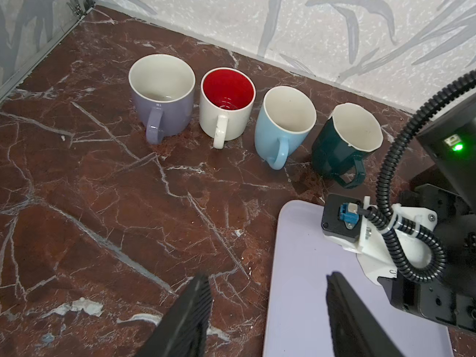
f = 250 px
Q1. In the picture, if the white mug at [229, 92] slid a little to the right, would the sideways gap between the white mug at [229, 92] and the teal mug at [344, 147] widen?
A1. No.

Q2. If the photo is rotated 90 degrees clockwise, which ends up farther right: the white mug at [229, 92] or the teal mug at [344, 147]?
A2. The white mug.

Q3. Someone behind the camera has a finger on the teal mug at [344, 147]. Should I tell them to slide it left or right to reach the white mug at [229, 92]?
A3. Left.

